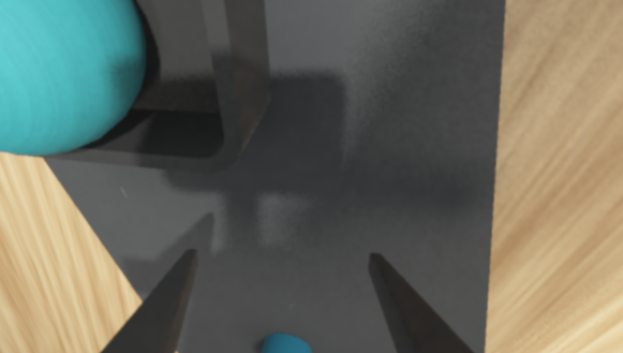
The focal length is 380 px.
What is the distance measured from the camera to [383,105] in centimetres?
13.9

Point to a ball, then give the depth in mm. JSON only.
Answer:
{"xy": [6, 32], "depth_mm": 77}

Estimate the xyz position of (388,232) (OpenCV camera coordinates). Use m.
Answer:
(0.033, 0.024, 0.175)

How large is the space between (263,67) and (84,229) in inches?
6.47

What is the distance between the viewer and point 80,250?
0.23 meters

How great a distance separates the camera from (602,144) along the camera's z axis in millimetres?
137

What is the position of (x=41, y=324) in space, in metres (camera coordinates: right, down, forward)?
(-0.237, 0.129, 0.311)

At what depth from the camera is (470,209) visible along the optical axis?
16.0cm

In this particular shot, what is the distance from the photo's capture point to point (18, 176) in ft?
0.65

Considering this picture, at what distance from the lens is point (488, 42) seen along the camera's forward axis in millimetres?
122

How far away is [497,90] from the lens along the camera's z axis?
0.13 m

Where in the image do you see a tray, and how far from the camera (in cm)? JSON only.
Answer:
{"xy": [174, 34], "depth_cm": 13.2}

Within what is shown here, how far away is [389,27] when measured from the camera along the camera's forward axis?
0.12 metres
